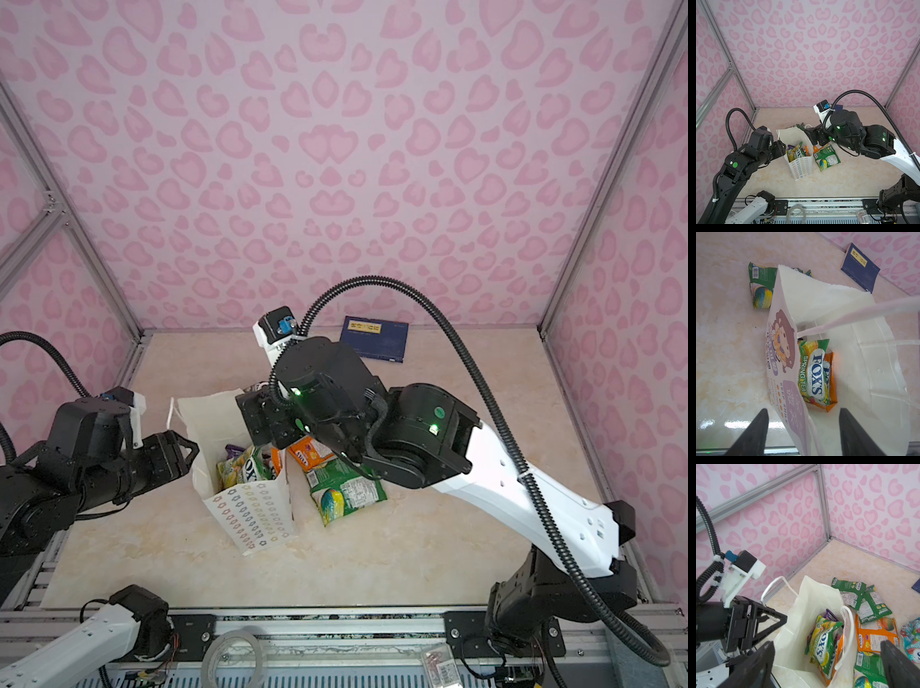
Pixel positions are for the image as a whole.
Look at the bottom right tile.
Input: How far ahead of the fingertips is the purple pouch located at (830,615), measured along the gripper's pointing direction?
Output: 28 centimeters
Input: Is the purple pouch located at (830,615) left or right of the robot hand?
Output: right
